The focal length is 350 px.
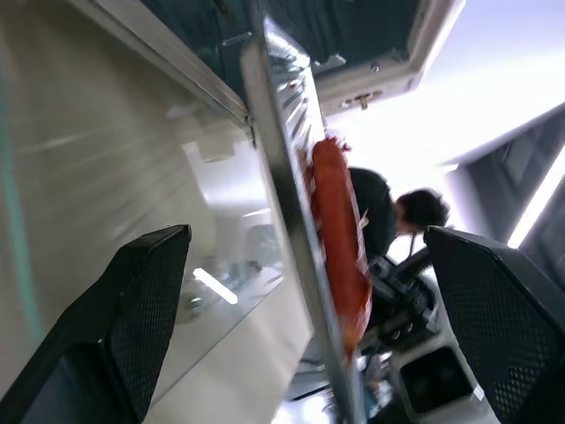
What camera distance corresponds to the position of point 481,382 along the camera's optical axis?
0.239 ft

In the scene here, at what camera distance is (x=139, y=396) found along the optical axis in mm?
67

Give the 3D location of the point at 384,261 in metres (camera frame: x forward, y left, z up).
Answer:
(0.254, -0.075, -0.036)

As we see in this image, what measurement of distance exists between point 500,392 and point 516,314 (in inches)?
0.68

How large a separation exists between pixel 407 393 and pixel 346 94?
24.8cm

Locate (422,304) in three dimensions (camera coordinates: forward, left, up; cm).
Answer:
(23.4, -9.5, -6.2)

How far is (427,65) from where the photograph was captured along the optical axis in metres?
0.302

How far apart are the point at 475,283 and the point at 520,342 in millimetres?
15

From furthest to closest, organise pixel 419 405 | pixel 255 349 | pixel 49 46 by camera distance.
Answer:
pixel 255 349 > pixel 419 405 > pixel 49 46

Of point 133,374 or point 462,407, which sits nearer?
point 133,374

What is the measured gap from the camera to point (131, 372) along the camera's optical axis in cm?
6.3

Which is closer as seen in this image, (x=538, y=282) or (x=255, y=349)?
(x=538, y=282)

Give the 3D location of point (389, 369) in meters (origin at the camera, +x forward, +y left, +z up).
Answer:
(0.226, -0.070, -0.103)

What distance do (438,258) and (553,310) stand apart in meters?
0.036

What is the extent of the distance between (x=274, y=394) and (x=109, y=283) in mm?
285

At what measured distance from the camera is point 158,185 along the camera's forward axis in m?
0.199

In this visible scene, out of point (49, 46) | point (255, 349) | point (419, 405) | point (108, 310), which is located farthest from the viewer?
point (255, 349)

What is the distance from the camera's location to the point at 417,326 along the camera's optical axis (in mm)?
229

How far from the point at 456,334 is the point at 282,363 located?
286mm

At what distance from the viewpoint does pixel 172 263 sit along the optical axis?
8.7 cm

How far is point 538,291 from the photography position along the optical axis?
0.205ft

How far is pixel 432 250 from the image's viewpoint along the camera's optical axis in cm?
9.8

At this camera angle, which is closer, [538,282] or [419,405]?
[538,282]
